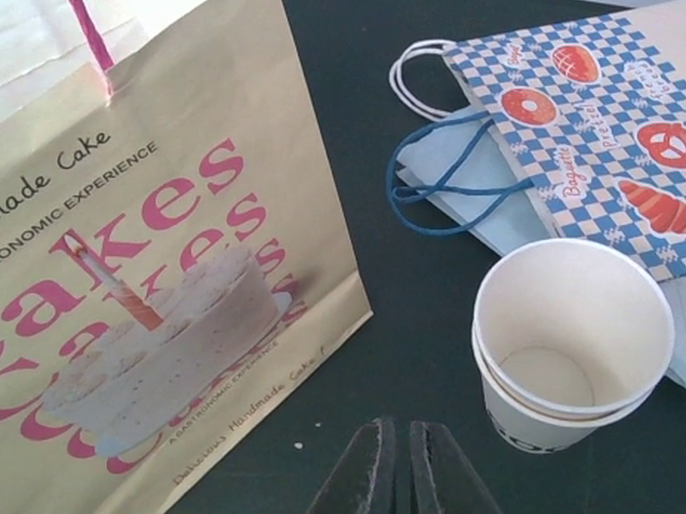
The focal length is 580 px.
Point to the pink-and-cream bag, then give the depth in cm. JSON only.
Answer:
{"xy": [110, 249], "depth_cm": 21.1}

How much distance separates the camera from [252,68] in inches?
8.15

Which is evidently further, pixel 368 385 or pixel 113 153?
pixel 368 385

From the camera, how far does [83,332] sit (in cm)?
22.7

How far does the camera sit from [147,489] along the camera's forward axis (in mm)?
336

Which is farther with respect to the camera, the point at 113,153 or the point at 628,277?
the point at 628,277

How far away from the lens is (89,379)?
249mm

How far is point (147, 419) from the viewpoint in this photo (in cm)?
29.9

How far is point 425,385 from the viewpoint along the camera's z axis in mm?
379

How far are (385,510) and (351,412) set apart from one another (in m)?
0.32

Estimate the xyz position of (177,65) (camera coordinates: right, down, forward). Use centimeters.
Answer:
(-5.1, -5.9, 18.3)

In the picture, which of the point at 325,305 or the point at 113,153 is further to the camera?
the point at 325,305

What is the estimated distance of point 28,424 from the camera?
0.787ft

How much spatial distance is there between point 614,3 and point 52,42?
54.8 cm

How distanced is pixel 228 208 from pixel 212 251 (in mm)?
22

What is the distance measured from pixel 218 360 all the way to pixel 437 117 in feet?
0.98

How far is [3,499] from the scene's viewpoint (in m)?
0.26

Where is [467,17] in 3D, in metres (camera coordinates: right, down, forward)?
(0.126, -0.243, 0.575)

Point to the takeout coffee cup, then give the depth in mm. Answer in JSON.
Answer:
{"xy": [572, 345], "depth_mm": 336}
